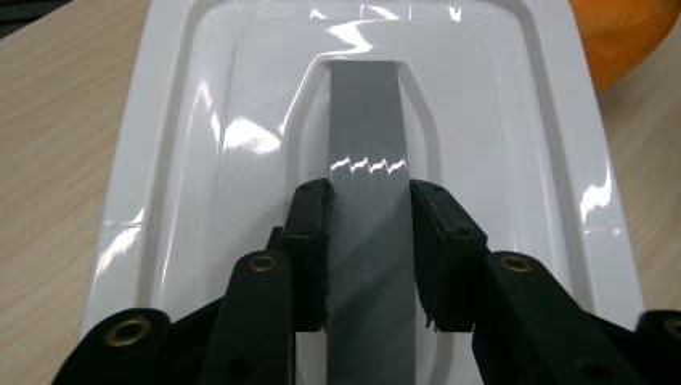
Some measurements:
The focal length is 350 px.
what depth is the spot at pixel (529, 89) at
15.2 cm.

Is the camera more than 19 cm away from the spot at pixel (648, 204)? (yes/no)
Yes.

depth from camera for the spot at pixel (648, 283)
28.6 cm.

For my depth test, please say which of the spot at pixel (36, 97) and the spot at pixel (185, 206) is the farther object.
The spot at pixel (36, 97).

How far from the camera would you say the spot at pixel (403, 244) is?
9.8 cm.

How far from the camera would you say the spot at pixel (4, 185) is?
28.9 cm.

